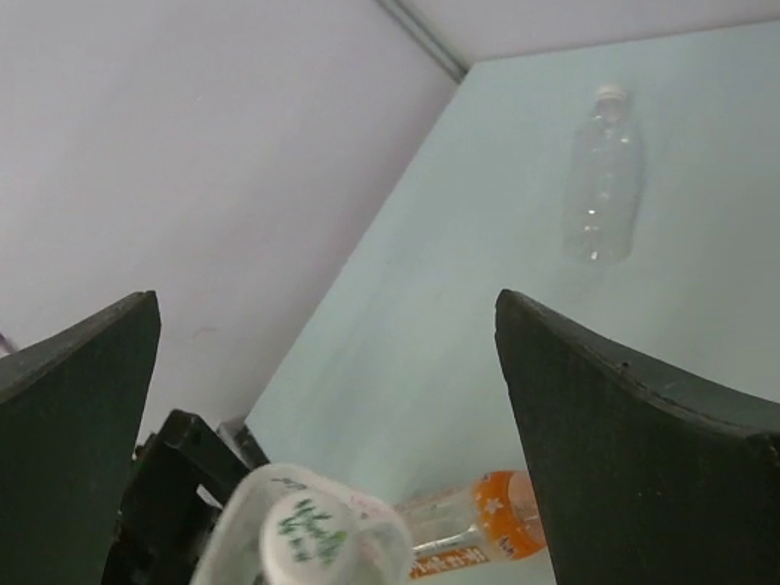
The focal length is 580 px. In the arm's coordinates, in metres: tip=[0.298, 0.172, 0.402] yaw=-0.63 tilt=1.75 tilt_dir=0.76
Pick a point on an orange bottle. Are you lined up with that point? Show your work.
Orange bottle: pixel (480, 517)
Spot straight below the gripper: below the picture
Error right in the picture ≈ -0.160 m
Error up in the picture ≈ 0.121 m
Picture right, in the arm's axes = (cos(yaw), sin(yaw)) = (cos(-0.63), sin(-0.63)) = (0.808, -0.589)
Picture up, in the arm's axes = (-sin(yaw), cos(yaw)) = (0.589, 0.808)
Move = error right * picture right + error up * picture up = -0.160 * (0.808, -0.589) + 0.121 * (0.589, 0.808) = (-0.058, 0.192) m
New position = tip + move = (0.298, 0.172) + (-0.058, 0.192) = (0.240, 0.364) m
Distance to move = sqrt((-0.058)^2 + 0.192^2) = 0.201 m
Lined up (within 0.02 m)? 0.201 >= 0.02, so no
